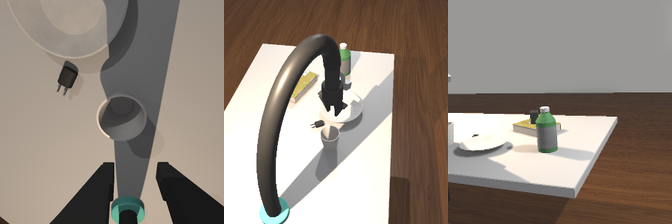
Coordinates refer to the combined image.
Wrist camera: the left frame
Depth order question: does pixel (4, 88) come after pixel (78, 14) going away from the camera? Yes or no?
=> yes
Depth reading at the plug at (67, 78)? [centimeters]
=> Around 23.0 cm.
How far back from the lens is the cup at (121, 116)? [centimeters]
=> Its depth is about 25.1 cm.
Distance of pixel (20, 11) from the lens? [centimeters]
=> That's 20.2 cm.
